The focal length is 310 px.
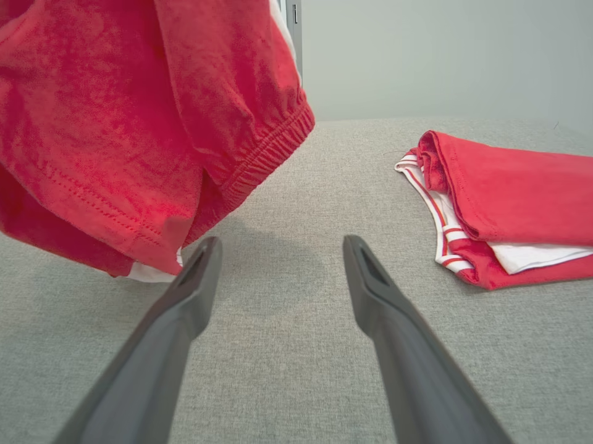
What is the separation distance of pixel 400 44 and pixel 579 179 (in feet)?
1.75

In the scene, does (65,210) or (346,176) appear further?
(346,176)

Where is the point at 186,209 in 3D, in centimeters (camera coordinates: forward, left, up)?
(17.7, 6.6, 0.8)

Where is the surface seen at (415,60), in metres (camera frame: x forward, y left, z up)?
(0.702, -0.267, 0.365)

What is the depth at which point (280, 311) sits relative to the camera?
0.22 m

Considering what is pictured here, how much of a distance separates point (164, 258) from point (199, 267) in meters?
0.09

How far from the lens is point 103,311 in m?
0.22

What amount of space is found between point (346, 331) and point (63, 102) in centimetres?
21.0

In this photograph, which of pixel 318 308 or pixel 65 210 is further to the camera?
pixel 318 308

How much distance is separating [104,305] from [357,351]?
7.60 inches

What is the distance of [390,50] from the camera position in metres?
0.69

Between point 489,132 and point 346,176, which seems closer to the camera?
point 346,176

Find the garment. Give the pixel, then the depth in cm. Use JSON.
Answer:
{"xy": [110, 123], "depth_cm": 14.8}

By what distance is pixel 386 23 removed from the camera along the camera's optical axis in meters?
0.66

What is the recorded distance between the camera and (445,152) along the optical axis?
0.30m

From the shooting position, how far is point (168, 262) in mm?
171

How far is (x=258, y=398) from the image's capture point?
185 millimetres

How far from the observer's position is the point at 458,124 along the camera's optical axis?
45.4 cm
